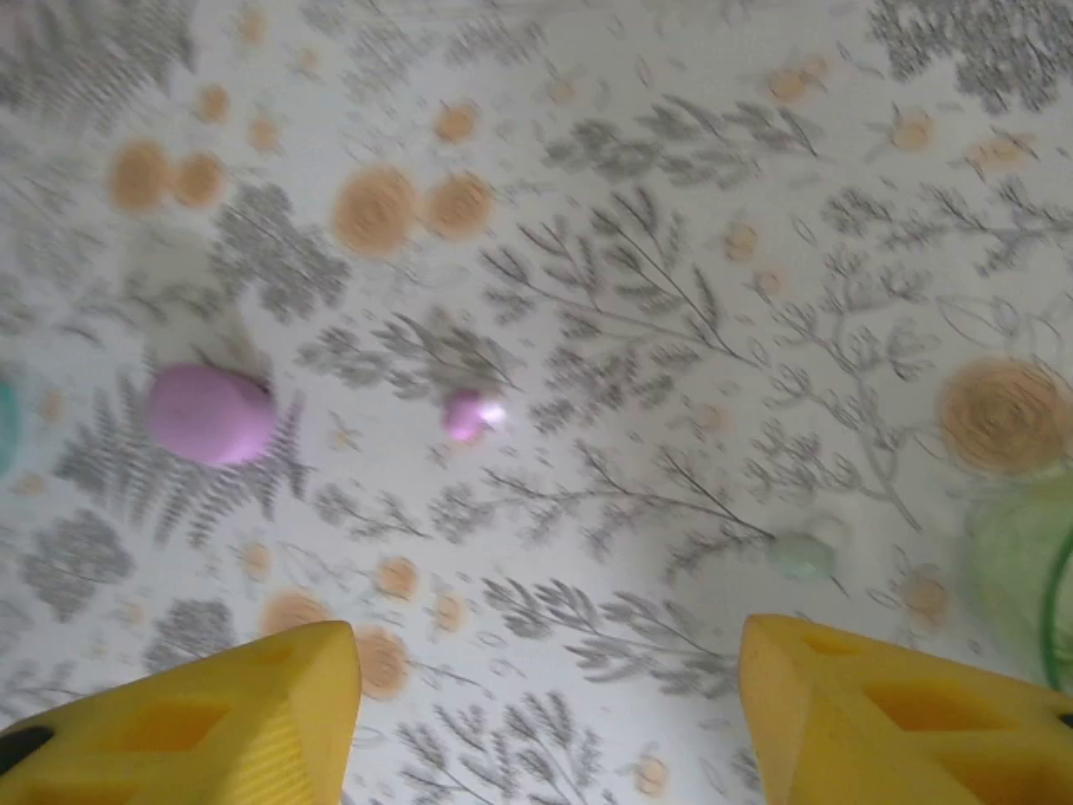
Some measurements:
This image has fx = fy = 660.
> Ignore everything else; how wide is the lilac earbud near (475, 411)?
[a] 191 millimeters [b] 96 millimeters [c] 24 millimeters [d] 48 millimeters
[c] 24 millimeters
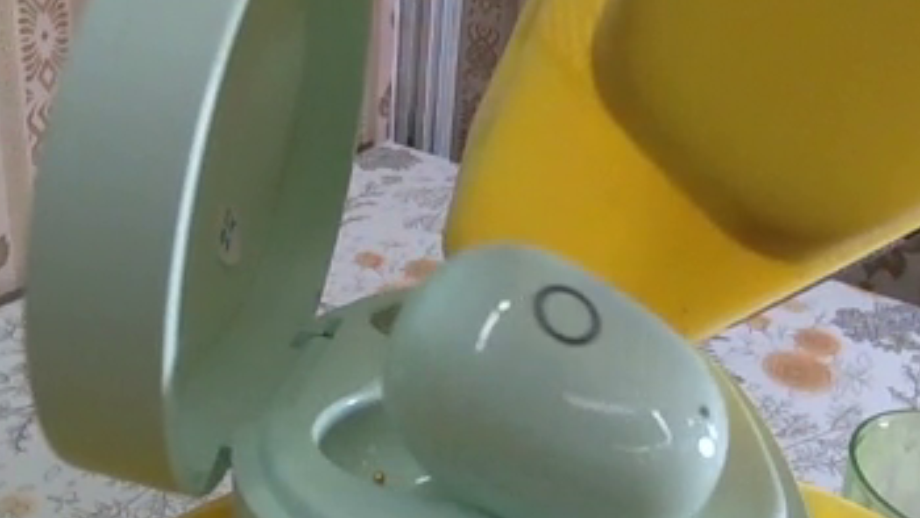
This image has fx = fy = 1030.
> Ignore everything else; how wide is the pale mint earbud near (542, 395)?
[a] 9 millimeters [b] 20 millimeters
[b] 20 millimeters
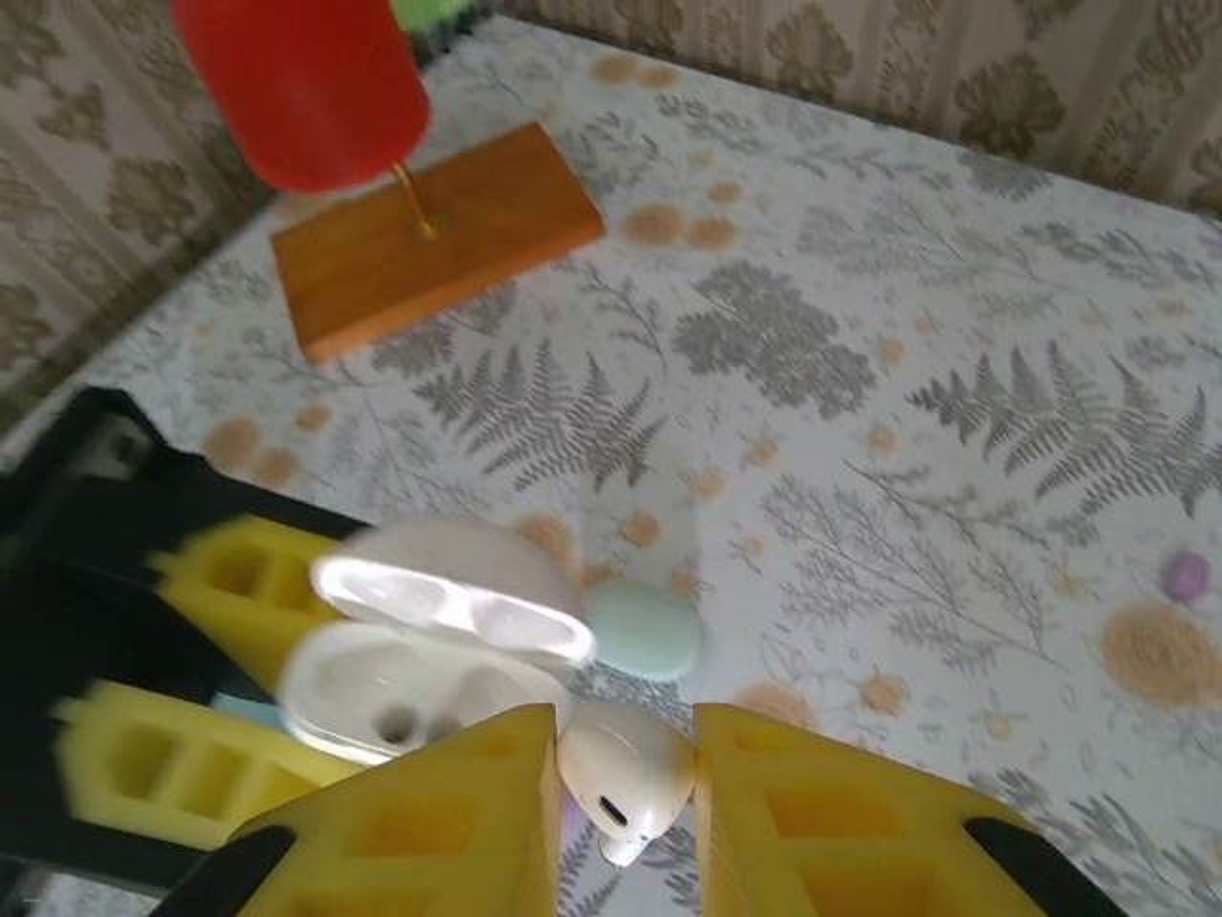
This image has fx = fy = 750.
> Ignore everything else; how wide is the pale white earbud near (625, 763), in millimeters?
15 millimeters
